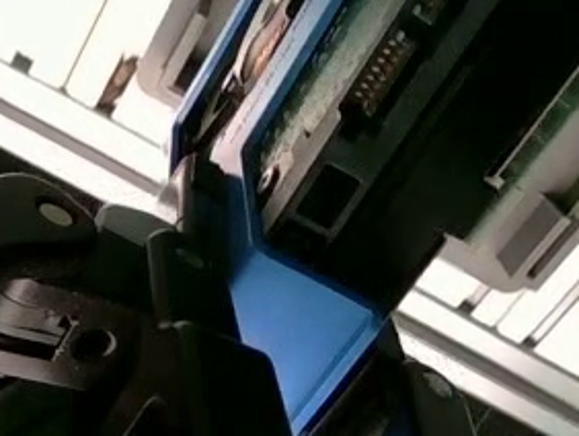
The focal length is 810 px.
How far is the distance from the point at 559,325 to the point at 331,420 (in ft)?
1.03

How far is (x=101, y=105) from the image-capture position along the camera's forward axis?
14.25 inches

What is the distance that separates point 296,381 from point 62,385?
41 mm

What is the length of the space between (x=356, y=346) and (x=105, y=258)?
0.04m

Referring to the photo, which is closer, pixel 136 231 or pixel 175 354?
pixel 175 354

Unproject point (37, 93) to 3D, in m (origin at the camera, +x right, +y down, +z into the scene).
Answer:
(-0.111, -0.055, 0.355)

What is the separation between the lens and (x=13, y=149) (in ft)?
1.19

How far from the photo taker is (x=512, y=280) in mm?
374

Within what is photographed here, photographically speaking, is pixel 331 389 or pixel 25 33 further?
pixel 25 33

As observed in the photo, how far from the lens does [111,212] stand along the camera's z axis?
0.13 meters

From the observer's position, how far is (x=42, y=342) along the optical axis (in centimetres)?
10.4

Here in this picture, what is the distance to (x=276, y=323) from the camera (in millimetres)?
126

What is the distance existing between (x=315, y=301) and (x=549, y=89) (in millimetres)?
44

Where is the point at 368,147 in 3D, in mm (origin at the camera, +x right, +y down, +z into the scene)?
(11, -10, 123)

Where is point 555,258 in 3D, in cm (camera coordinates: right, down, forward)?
(11.5, 1.8, 36.9)

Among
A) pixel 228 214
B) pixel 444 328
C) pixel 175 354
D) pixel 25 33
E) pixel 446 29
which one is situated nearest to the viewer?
pixel 175 354

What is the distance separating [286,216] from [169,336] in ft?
0.12

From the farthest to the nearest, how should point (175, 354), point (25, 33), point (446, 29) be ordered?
point (25, 33), point (446, 29), point (175, 354)

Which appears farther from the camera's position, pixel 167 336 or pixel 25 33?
pixel 25 33

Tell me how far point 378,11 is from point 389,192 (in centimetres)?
3.0

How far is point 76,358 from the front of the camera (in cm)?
10.6

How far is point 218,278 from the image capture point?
117mm

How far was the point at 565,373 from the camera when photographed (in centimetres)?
43.2
